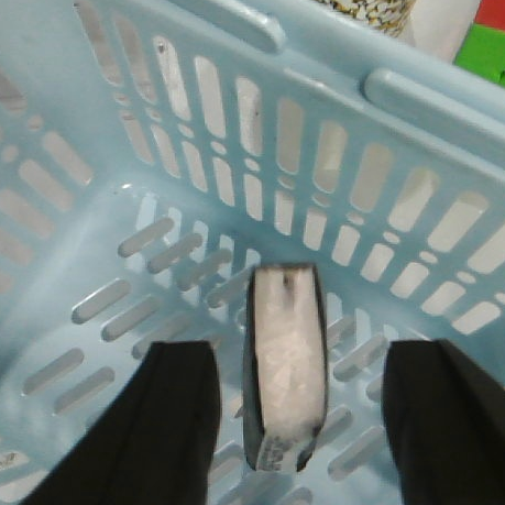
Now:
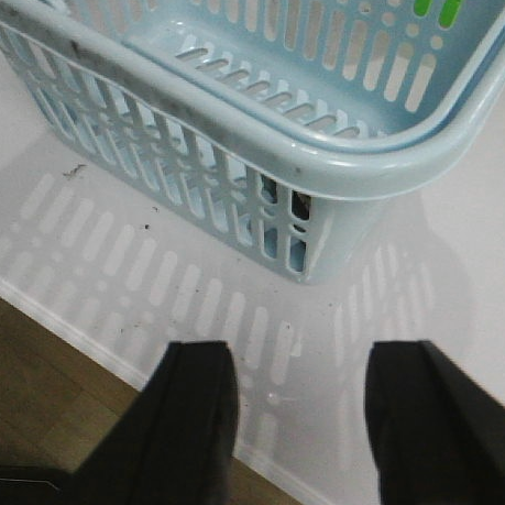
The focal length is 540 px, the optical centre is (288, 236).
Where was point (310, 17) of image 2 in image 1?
[311, 218]
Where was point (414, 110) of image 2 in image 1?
[467, 331]
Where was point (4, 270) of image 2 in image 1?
out of view
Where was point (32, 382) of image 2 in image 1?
hidden
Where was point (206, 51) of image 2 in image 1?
[171, 223]
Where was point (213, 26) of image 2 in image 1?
[177, 188]
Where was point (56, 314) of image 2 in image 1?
out of view
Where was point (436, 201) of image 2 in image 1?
hidden
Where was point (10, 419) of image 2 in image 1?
hidden
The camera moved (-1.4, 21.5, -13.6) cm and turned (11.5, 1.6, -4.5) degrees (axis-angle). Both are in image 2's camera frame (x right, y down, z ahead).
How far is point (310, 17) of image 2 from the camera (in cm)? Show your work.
Match in image 1: (311, 218)
Lens distortion: small
Without the rotation = (311, 218) rotated by (-11.5, -1.6, 4.5) degrees = (293, 328)
Disparity in y = 328 - 17 = 311 px
Pixels from centre = 328 - 236 = 92 px
Depth = (focal length * move down - pixels from centre * move ahead) / disparity = (540 * 21.5 - 92 * (-13.6)) / 311 = (11610 - (-1251.2)) / 311 = 12861.2 / 311 = 41.4 cm
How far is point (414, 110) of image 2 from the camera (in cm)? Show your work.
Match in image 1: (467, 331)
Lens distortion: small
Without the rotation = (467, 331) rotated by (-11.5, -1.6, 4.5) degrees = (448, 461)
Disparity in y = 461 - 110 = 351 px
Pixels from centre = 461 - 236 = 225 px
Depth = (focal length * move down - pixels from centre * move ahead) / disparity = (540 * 21.5 - 225 * (-13.6)) / 351 = (11610 - (-3060)) / 351 = 14670 / 351 = 41.8 cm
